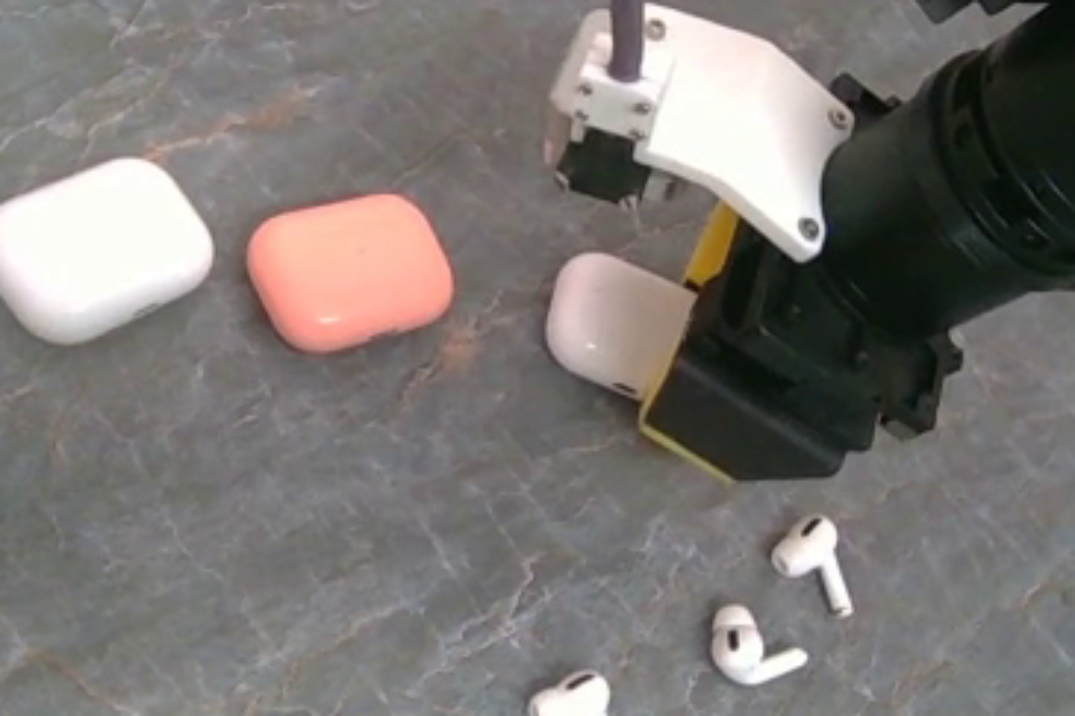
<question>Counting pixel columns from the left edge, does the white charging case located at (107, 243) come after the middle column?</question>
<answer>no</answer>
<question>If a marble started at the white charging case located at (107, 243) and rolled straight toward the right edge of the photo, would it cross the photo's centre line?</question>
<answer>yes</answer>
